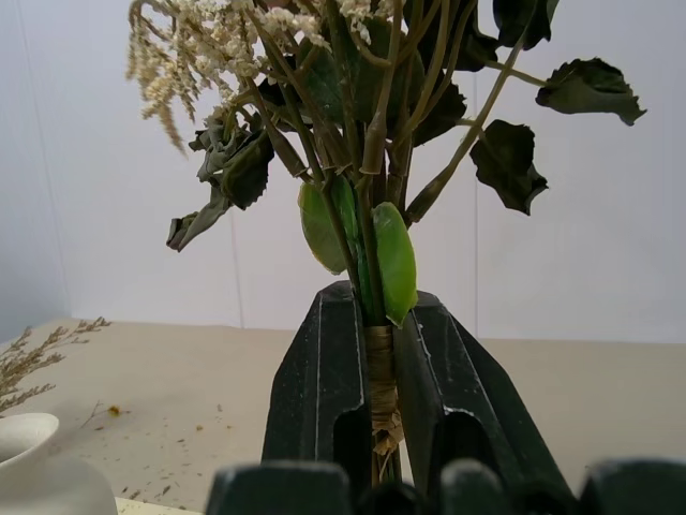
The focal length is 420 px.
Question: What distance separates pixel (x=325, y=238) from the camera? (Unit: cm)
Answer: Somewhere near 9.8 cm.

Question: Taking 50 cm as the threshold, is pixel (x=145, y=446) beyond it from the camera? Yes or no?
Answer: no

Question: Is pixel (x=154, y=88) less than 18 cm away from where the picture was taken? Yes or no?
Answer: yes

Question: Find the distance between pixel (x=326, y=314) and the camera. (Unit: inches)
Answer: That's 3.2 in.

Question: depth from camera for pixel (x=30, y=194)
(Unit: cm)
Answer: Roughly 80.3 cm.

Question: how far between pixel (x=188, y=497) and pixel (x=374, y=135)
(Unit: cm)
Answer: The distance is about 34.0 cm.

